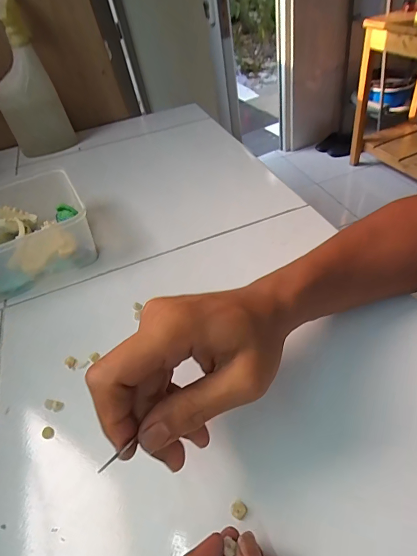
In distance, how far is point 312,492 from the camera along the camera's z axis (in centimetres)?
23.2

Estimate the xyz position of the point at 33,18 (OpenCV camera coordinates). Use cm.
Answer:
(-29.3, -44.0, 63.3)

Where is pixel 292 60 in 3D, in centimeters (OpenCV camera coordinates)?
(40.3, -102.7, 165.2)

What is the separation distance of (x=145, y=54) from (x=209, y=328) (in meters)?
1.304

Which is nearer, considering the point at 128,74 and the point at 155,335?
the point at 155,335

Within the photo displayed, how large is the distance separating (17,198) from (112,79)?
1.257ft

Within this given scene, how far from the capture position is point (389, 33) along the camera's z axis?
138.5cm

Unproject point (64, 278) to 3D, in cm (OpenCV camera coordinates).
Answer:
(-17.1, 0.2, 43.5)

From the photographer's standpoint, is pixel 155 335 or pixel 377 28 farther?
pixel 377 28

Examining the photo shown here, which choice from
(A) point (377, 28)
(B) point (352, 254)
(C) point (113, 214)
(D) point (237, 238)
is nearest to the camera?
(B) point (352, 254)

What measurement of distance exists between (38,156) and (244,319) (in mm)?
642

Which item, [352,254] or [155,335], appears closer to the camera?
[155,335]

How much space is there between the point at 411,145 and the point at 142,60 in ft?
4.396

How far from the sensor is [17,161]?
2.303 ft

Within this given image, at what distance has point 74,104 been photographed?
744 mm

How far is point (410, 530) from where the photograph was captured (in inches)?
8.17

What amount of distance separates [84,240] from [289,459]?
32.8 centimetres

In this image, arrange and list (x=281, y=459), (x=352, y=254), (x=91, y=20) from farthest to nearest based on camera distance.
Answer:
(x=91, y=20), (x=352, y=254), (x=281, y=459)

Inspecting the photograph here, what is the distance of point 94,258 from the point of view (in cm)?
45.2

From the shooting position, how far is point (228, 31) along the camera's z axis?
0.826m

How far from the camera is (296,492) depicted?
9.15 inches

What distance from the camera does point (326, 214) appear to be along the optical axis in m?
1.881

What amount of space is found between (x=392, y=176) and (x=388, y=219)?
1.755 metres
